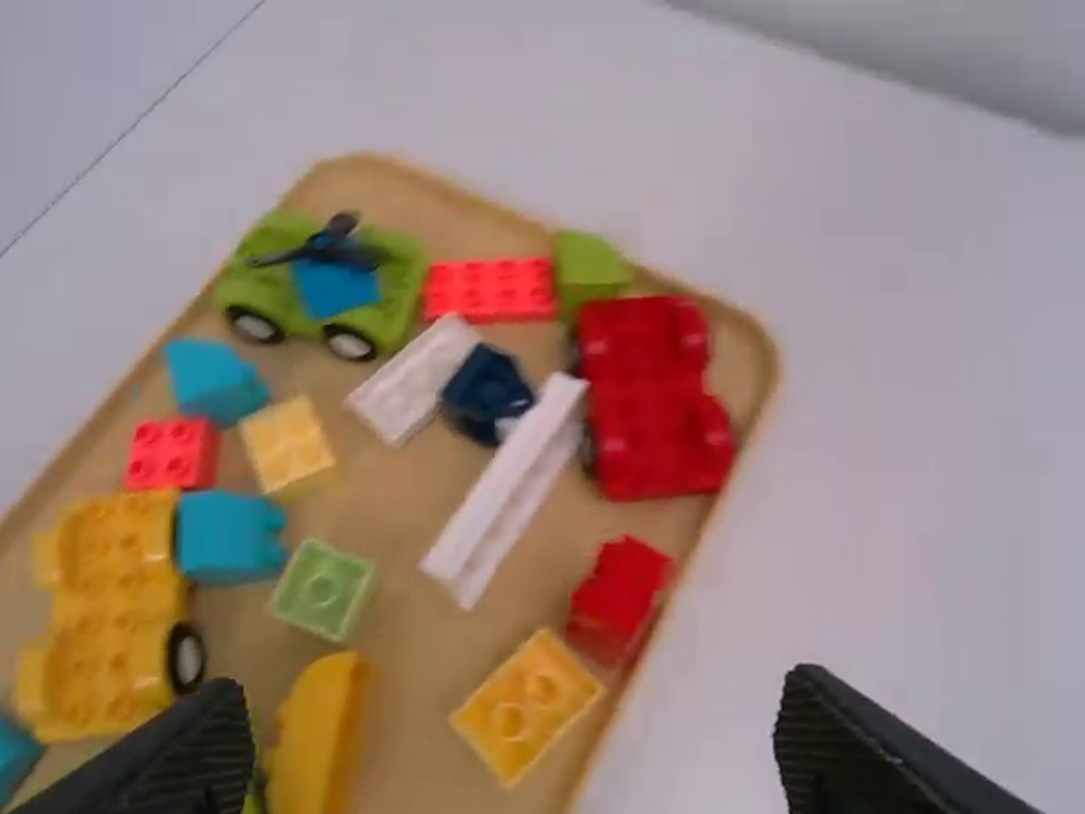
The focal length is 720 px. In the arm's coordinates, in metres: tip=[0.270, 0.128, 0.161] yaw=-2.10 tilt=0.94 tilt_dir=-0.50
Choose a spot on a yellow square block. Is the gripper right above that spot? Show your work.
Yellow square block: at (530, 706)
Going straight down, the gripper lands at: (534, 788)
Offset right in the picture ~ 0.000 m
Offset up in the picture ~ 0.026 m
Picture right, in the arm's axes = (cos(yaw), sin(yaw)) = (cos(-2.10), sin(-2.10)) = (-0.505, -0.863)
Picture up, in the arm's axes = (-sin(yaw), cos(yaw)) = (0.863, -0.505)
Move = offset right * picture right + offset up * picture up = 0.000 * (-0.505, -0.863) + 0.026 * (0.863, -0.505) = (0.022, -0.013) m
Goal = tip + move = (0.270, 0.128) + (0.022, -0.013) = (0.292, 0.115) m
Distance to move = sqrt(0.022**2 + (-0.013)**2) = 0.026 m
Lined up (within 0.02 m)? 0.026 >= 0.02, so no
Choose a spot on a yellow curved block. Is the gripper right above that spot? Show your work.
Yellow curved block: at (320, 744)
Going straight down, the gripper lands at: (534, 788)
Offset right in the picture ~ -0.075 m
Offset up in the picture ~ 0.013 m
Picture right, in the arm's axes = (cos(yaw), sin(yaw)) = (cos(-2.10), sin(-2.10)) = (-0.505, -0.863)
Picture up, in the arm's axes = (-sin(yaw), cos(yaw)) = (0.863, -0.505)
Move = offset right * picture right + offset up * picture up = -0.075 * (-0.505, -0.863) + 0.013 * (0.863, -0.505) = (0.049, 0.058) m
Goal = tip + move = (0.270, 0.128) + (0.049, 0.058) = (0.319, 0.186) m
Distance to move = sqrt(0.049**2 + 0.058**2) = 0.076 m
Lined up (within 0.02 m)? 0.076 >= 0.02, so no
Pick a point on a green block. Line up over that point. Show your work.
Green block: at (325, 591)
Going straight down, the gripper lands at: (534, 788)
Offset right in the picture ~ -0.082 m
Offset up in the picture ~ 0.071 m
Picture right, in the arm's axes = (cos(yaw), sin(yaw)) = (cos(-2.10), sin(-2.10)) = (-0.505, -0.863)
Picture up, in the arm's axes = (-sin(yaw), cos(yaw)) = (0.863, -0.505)
Move = offset right * picture right + offset up * picture up = -0.082 * (-0.505, -0.863) + 0.071 * (0.863, -0.505) = (0.103, 0.035) m
Goal = tip + move = (0.270, 0.128) + (0.103, 0.035) = (0.373, 0.163) m
Distance to move = sqrt(0.103**2 + 0.035**2) = 0.109 m
Already lined up (within 0.02 m)? 0.109 >= 0.02, so no
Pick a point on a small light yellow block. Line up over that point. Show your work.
Small light yellow block: at (286, 445)
Going straight down, the gripper lands at: (534, 788)
Offset right in the picture ~ -0.105 m
Offset up in the picture ~ 0.136 m
Picture right, in the arm's axes = (cos(yaw), sin(yaw)) = (cos(-2.10), sin(-2.10)) = (-0.505, -0.863)
Picture up, in the arm's axes = (-sin(yaw), cos(yaw)) = (0.863, -0.505)
Move = offset right * picture right + offset up * picture up = -0.105 * (-0.505, -0.863) + 0.136 * (0.863, -0.505) = (0.170, 0.022) m
Goal = tip + move = (0.270, 0.128) + (0.170, 0.022) = (0.440, 0.150) m
Distance to move = sqrt(0.170**2 + 0.022**2) = 0.171 m
Already lined up (within 0.02 m)? 0.171 >= 0.02, so no
